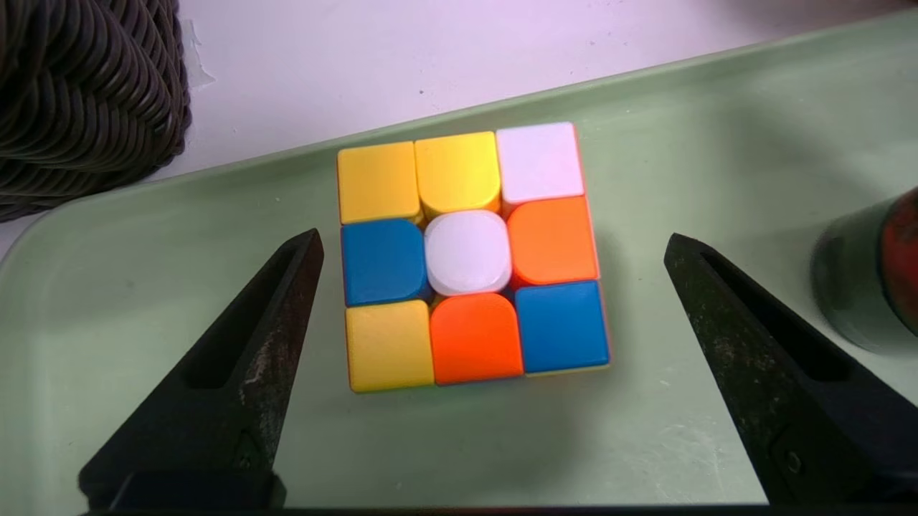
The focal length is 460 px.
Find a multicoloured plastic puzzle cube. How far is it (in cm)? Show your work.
Location: (473, 296)
Edges: (344, 271), (594, 243)
Size in pixels = sqrt((594 - 344)**2 + (271 - 243)**2) = 252 px
Actual size ~ 5.5 cm
Distance from the camera = focal length * actual size / size in pixels = 460 * 5.5 / 252 = 10.0 cm
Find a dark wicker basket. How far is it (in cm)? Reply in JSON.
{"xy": [94, 79], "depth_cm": 12.0}
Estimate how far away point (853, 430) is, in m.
0.066
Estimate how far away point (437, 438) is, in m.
0.148
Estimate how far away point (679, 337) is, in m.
0.150
